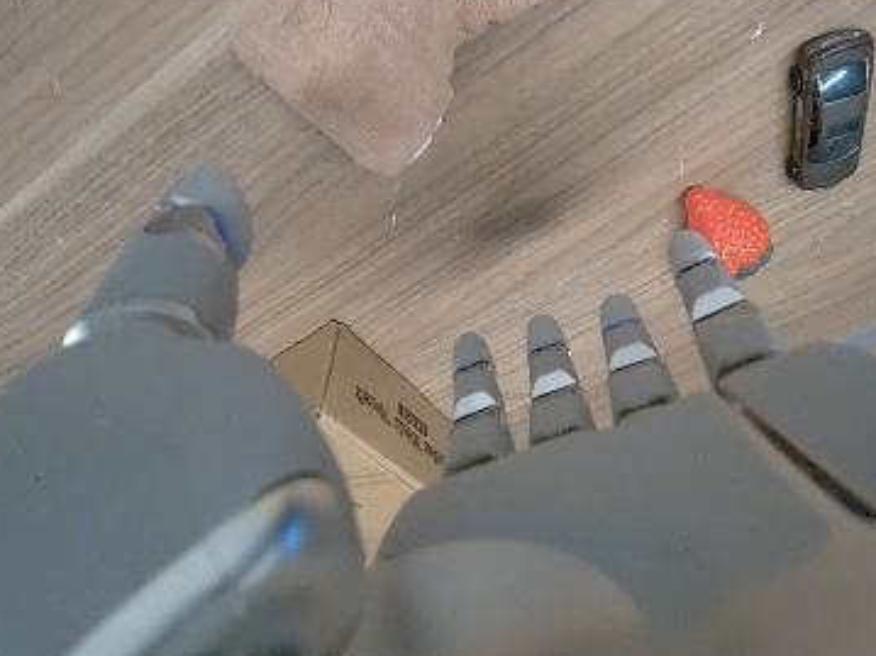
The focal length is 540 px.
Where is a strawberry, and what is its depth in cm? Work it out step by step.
Pixel: (725, 218)
Opposite edges: (692, 189), (764, 261)
Size in pixels = √((764 − 692)² + (261 − 189)²) = 102 px
Actual size ≈ 5.0 cm
Distance from the camera = focal length × actual size ÷ size in pixels = 540 × 5.0 ÷ 102 = 26.5 cm
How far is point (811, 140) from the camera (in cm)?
26.3
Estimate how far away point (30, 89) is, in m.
0.25
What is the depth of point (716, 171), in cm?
29.1
